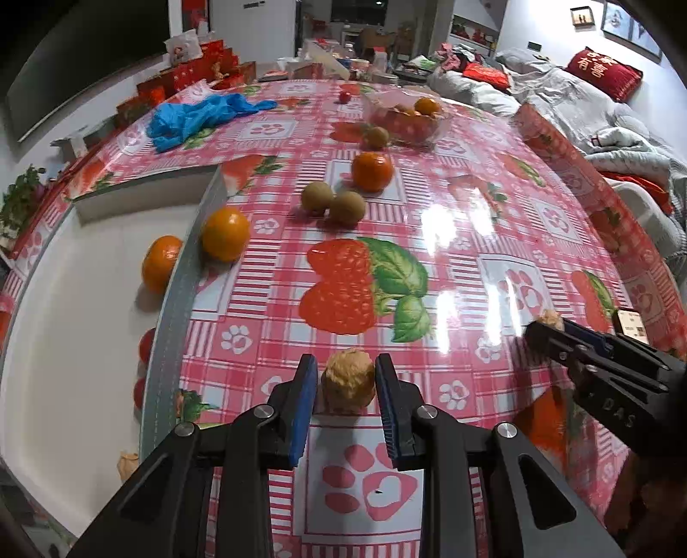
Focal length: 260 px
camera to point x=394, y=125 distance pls Approximately 26.6cm.
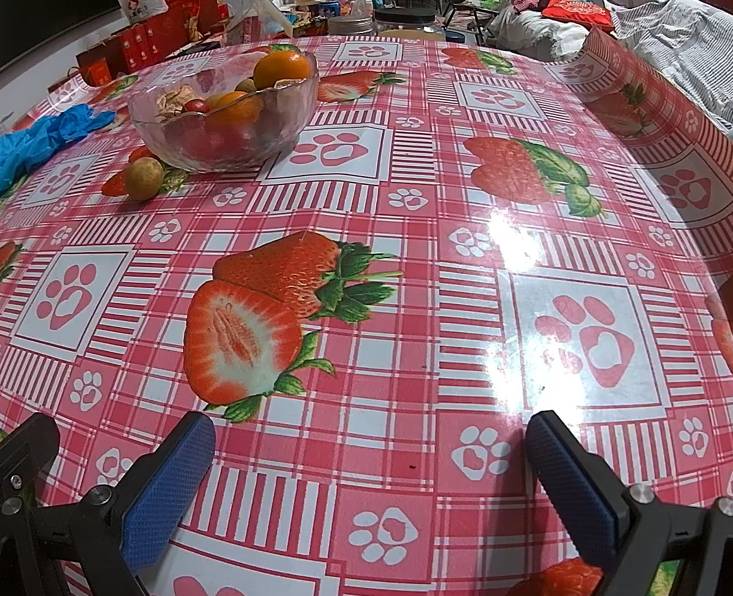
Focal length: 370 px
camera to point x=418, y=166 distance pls Approximately 20.0cm.
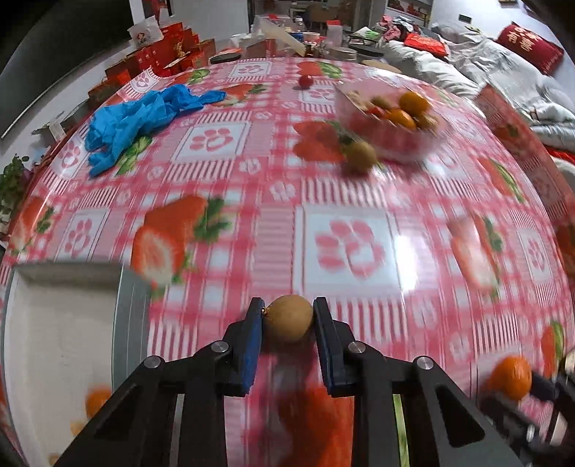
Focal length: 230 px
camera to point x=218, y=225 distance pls Approximately 15.6cm.
